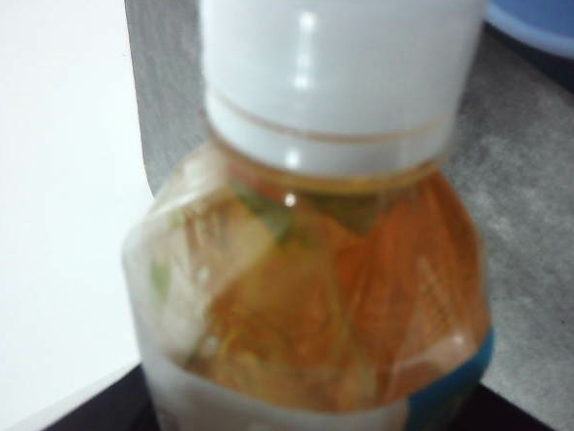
between the spot at x=195, y=322 and the bottle at x=316, y=293 which is further from camera
(a) the spot at x=195, y=322
(b) the bottle at x=316, y=293
b
What's nearer the camera in this picture, the spot at x=281, y=387 or the spot at x=181, y=93?
(a) the spot at x=281, y=387
(b) the spot at x=181, y=93
a
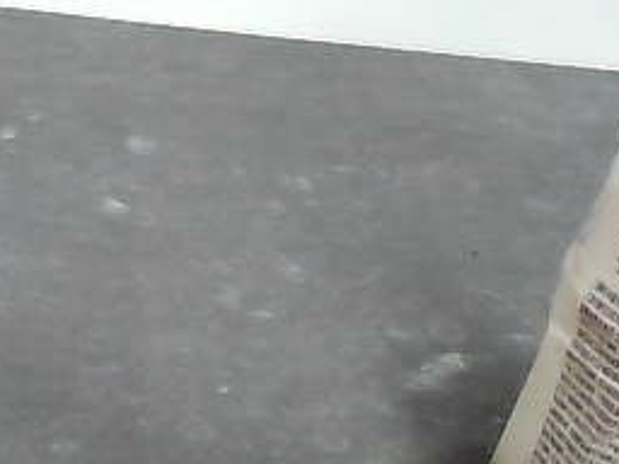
between the spot at x=477, y=124 and the spot at x=395, y=310 which is further from camera
(a) the spot at x=395, y=310
(b) the spot at x=477, y=124
b
What's nearer the camera in this picture, the spot at x=189, y=27 or the spot at x=189, y=303?
(a) the spot at x=189, y=303
(b) the spot at x=189, y=27
a
